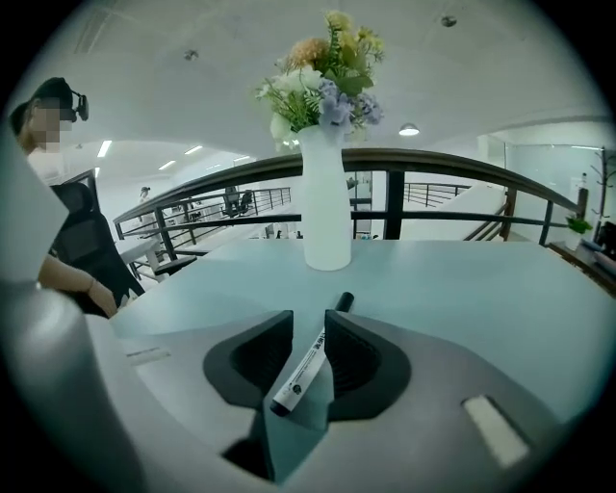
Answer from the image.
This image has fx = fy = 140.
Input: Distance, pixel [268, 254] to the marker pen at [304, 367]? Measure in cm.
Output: Looks like 27.0 cm.
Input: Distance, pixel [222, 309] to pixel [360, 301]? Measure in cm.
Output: Looks like 19.6 cm.
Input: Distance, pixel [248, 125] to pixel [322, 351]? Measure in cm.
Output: Looks like 466.2 cm.
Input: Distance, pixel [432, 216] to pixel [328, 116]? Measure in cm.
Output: Looks like 58.1 cm.
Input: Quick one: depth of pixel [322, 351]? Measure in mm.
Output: Looks like 122 mm.
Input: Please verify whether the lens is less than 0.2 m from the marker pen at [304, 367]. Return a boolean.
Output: True
